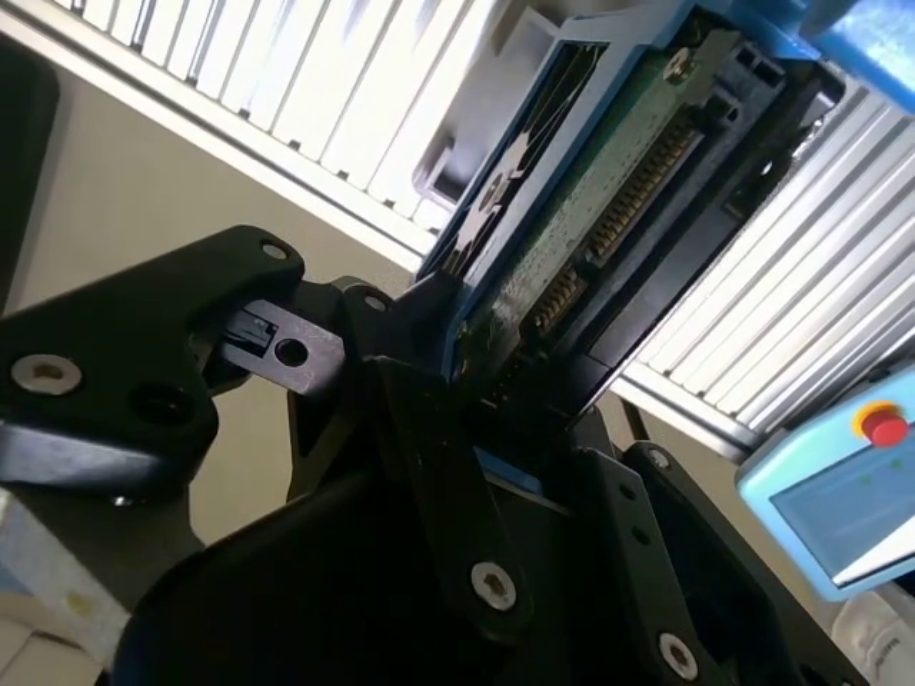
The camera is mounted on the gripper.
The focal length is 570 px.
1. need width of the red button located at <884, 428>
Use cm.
3.0
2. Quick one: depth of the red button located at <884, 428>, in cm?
44.1
